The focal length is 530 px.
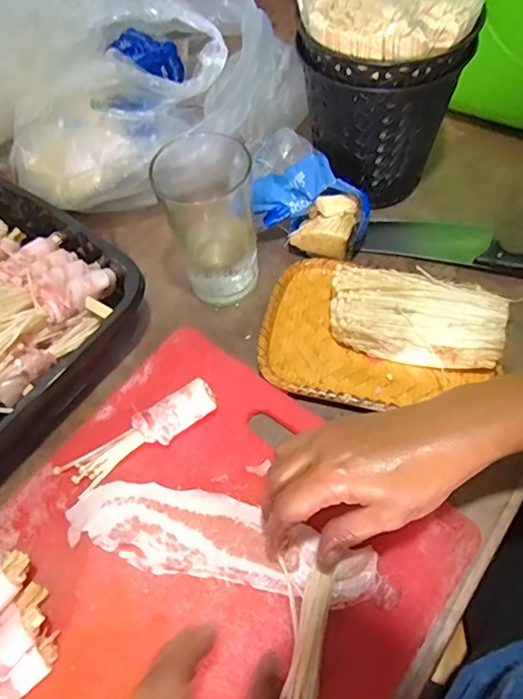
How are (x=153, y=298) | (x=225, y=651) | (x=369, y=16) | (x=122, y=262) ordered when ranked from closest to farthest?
(x=225, y=651), (x=369, y=16), (x=122, y=262), (x=153, y=298)

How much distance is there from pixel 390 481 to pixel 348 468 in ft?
0.08

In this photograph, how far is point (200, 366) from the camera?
426mm

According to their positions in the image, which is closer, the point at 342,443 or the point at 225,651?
the point at 342,443

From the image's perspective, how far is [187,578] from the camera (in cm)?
34.6

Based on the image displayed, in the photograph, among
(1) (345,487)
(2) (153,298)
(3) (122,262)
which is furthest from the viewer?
(2) (153,298)

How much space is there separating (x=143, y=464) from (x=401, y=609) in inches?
7.79

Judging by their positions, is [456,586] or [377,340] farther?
[377,340]

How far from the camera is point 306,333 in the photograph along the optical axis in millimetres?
440

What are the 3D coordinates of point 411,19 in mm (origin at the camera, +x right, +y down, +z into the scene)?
(102, -224, 362)

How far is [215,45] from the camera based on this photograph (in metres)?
0.49

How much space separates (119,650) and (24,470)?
0.502 feet

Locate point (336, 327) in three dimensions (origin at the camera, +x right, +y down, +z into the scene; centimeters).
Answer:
(5.9, -1.7, 41.7)

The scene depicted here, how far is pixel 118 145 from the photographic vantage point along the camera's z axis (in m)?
0.45

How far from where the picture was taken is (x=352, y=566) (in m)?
0.34

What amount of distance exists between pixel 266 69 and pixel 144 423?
0.36 metres

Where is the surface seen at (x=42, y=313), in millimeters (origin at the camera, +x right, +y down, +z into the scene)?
(-168, -27, 406)

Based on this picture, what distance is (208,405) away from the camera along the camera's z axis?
386 millimetres

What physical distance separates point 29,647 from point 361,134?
427mm

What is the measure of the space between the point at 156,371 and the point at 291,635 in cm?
21.4

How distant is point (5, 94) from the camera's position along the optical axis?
56.4 cm

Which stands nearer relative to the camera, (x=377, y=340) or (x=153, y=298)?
(x=377, y=340)

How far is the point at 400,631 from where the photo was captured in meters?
0.32
